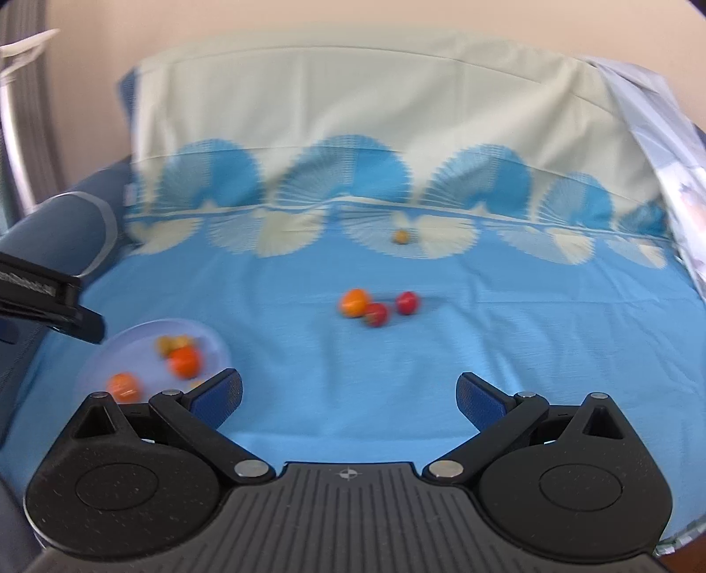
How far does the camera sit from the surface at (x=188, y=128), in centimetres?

55.9 cm

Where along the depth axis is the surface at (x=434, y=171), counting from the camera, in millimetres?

571 mm

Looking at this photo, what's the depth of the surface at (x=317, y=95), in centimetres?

55.1 cm

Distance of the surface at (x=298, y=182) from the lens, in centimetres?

62.0 cm

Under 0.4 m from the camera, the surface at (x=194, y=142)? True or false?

false

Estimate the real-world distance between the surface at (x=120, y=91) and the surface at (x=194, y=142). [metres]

0.292 m

